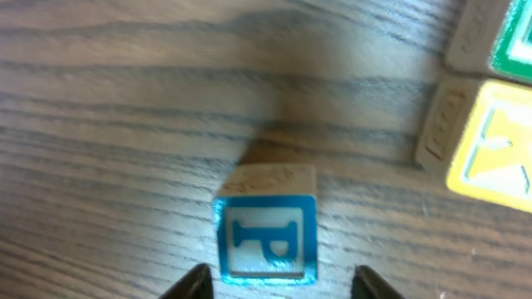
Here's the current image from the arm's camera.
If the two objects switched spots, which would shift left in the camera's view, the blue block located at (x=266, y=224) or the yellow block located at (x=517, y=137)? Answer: The yellow block.
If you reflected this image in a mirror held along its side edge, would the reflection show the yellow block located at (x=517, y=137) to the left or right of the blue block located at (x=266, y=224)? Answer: Left.
